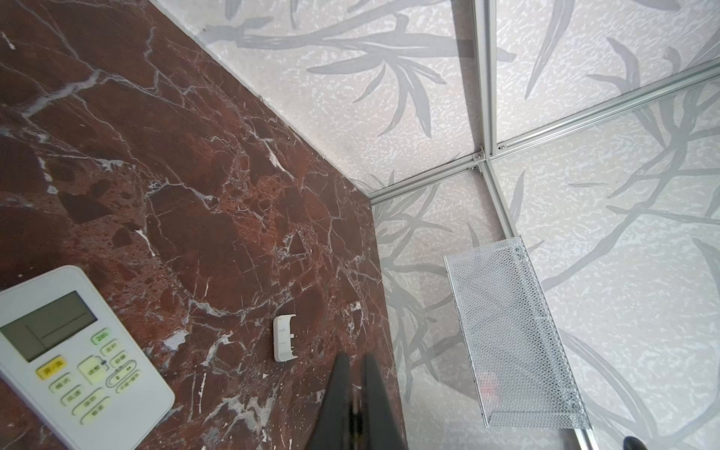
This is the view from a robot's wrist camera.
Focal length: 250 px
Say whether the surface at (87, 270) is located less than 40 cm from the camera that shot this. Write 1 for yes and 0 for no.
1
quick q: the surface at (149, 280) farther from cam than the surface at (245, 435)? Write 1 for yes and 0 for no.
0
Tell me how much more distant the surface at (651, 306) is than the surface at (124, 314). In centimetres, please. Round it.
approximately 31 cm
depth from camera for the surface at (155, 244)
In centimetres, please. Round it.
approximately 25 cm
What's the camera's distance to the surface at (171, 44) (centimetres)? Round it.
approximately 32 cm
